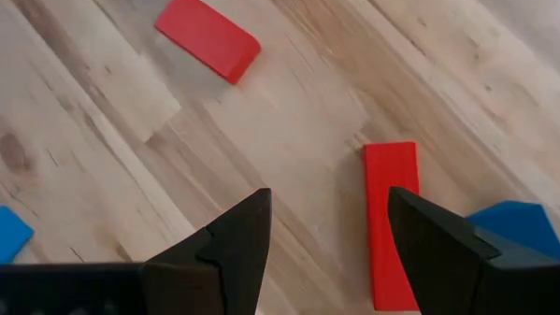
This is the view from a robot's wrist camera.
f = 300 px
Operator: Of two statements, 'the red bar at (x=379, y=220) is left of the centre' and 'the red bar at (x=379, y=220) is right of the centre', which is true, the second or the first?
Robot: the second
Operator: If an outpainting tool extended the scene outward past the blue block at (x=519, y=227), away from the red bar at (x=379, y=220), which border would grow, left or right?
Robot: right
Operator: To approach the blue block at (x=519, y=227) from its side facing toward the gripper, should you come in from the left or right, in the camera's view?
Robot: left
